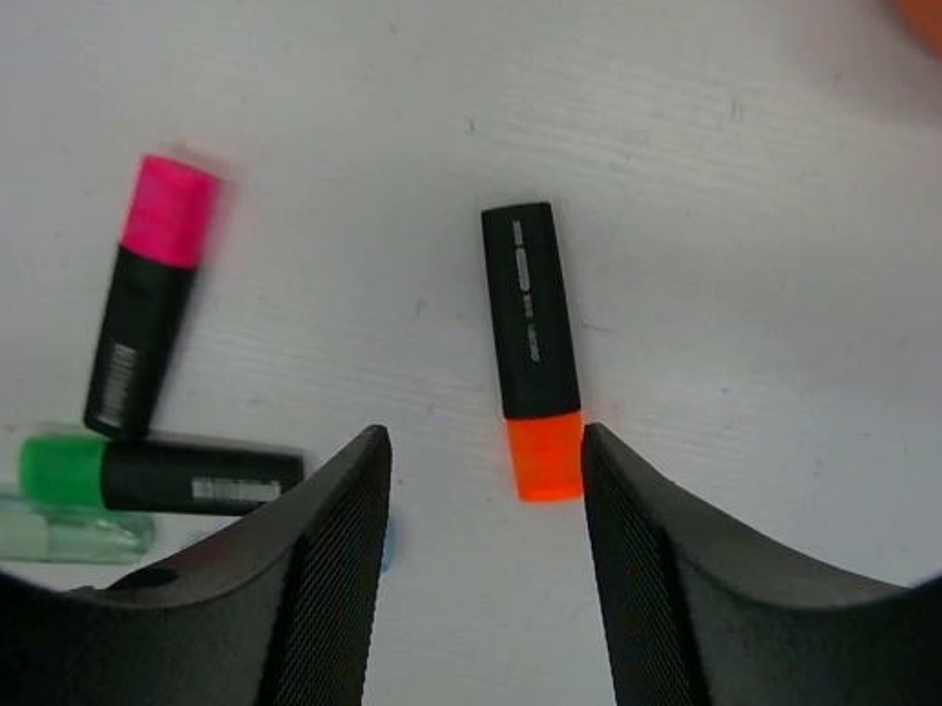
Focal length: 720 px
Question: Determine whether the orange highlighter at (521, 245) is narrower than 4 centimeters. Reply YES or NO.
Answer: YES

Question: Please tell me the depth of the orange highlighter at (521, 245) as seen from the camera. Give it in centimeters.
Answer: 24.0 centimeters

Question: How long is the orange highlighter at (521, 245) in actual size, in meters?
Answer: 0.104 meters

